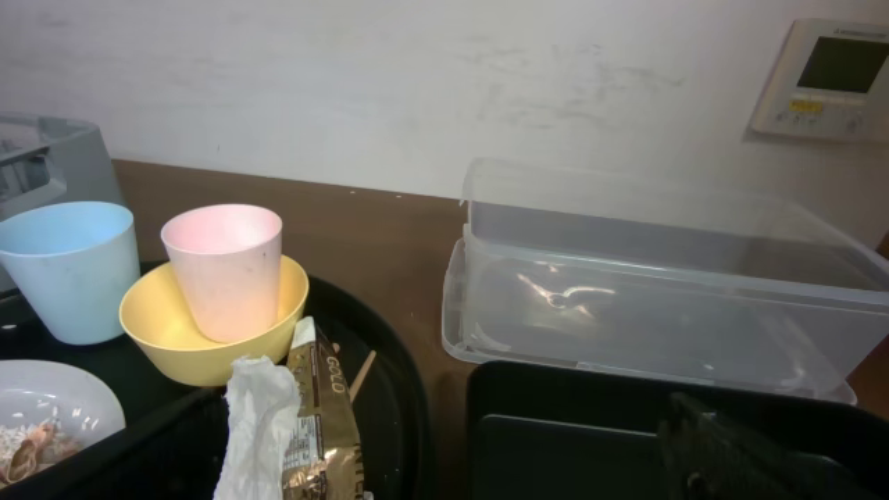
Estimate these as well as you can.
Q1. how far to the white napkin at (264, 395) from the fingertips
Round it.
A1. Around 16 cm.

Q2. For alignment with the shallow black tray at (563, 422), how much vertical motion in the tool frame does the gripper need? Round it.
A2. 16 cm down.

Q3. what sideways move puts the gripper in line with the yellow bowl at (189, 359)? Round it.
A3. 15 cm to the left.

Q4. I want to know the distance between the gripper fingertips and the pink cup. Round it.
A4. Around 29 cm.

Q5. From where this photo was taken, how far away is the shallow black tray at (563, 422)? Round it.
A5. Around 30 cm.

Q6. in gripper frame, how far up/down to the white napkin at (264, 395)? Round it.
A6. 9 cm down.

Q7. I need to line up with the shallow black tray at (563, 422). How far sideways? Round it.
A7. 8 cm to the right.

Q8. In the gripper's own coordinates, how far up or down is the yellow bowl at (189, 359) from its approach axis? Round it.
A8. 10 cm down.

